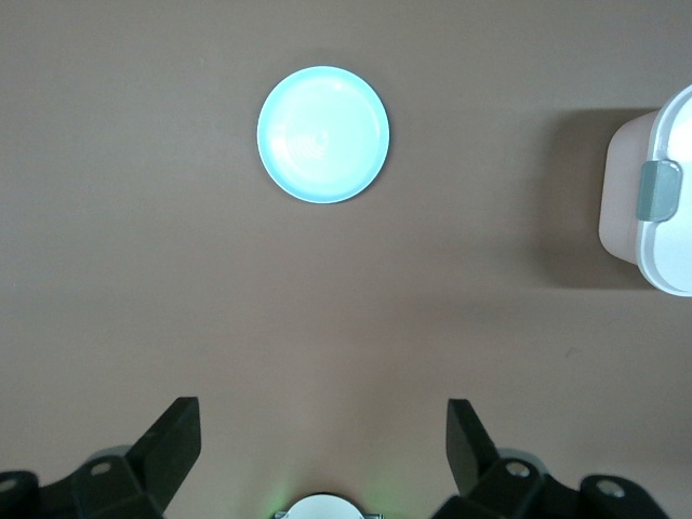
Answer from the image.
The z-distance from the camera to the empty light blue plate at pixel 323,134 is 59.5 centimeters.
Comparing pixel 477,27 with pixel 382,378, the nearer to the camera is pixel 477,27.
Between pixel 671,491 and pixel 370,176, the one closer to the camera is pixel 370,176.
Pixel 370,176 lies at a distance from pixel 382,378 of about 31.6 centimeters.
